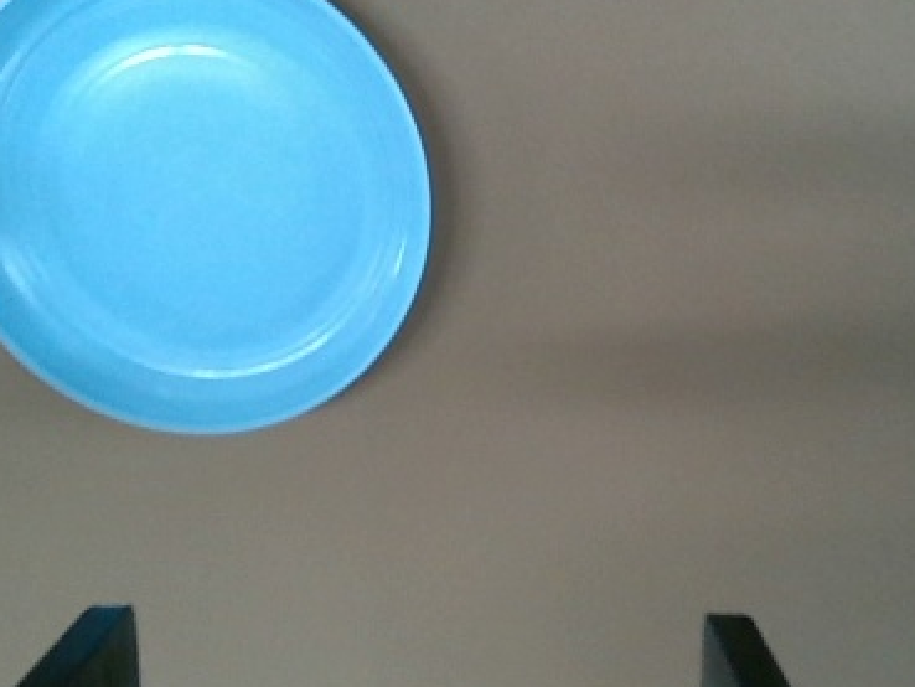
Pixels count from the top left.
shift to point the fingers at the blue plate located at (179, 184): 11.4 cm to the left, 7.4 cm up.
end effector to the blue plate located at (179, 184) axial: 23.9 cm.
